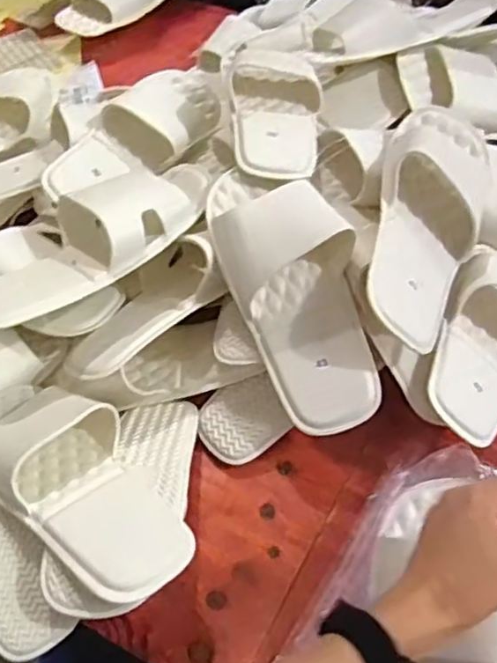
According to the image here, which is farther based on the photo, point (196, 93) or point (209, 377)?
point (196, 93)

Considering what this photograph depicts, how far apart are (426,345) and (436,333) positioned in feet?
0.08

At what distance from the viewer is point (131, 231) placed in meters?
0.63

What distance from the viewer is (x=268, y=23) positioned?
3.382ft

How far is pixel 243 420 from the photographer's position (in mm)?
642

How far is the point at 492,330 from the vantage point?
649 mm

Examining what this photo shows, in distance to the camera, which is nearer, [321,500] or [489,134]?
[321,500]

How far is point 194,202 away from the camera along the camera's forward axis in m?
0.67

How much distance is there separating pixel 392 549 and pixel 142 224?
1.172 ft

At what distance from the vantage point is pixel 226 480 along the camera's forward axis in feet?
2.08

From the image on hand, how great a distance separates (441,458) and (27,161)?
1.874ft

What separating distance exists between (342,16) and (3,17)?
0.68 metres

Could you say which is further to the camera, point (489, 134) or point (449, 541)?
point (489, 134)

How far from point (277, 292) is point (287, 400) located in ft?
0.33

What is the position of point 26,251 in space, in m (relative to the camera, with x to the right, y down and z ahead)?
(-0.223, -0.079, 0.689)

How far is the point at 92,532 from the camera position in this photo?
52.9 cm

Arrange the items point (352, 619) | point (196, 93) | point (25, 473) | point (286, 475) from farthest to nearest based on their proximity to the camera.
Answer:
1. point (196, 93)
2. point (286, 475)
3. point (25, 473)
4. point (352, 619)

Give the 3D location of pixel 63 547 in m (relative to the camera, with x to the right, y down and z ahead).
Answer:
(-0.143, 0.168, 0.518)

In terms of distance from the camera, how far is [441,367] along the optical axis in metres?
0.59

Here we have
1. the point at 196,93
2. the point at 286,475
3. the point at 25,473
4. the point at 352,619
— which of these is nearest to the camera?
the point at 352,619

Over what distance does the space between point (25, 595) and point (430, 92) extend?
677mm

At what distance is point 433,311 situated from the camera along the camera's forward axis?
607mm

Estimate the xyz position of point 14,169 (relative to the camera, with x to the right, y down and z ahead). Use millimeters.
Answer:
(-271, -186, 799)
